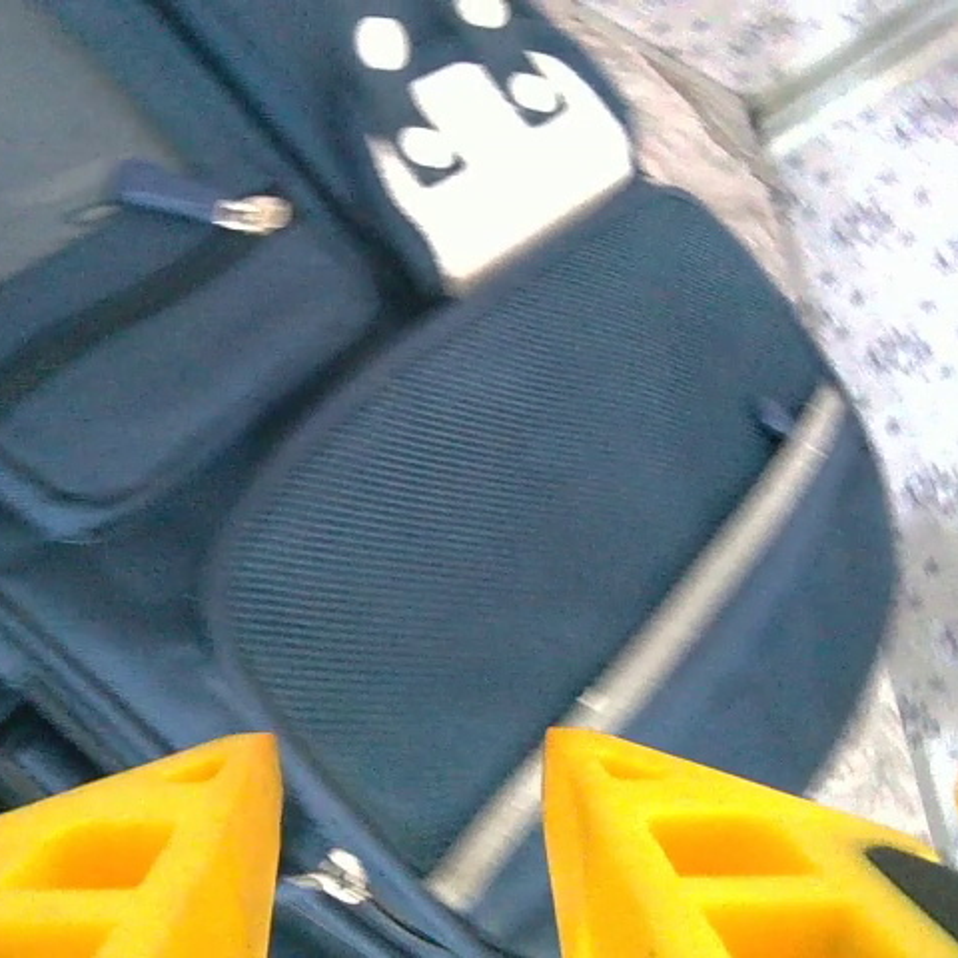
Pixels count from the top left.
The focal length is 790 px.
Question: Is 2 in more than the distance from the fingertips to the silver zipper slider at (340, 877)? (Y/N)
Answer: N

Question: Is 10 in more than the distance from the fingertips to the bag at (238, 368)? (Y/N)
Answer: Y

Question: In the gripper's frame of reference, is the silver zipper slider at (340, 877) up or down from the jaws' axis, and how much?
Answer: down by 3.2 in

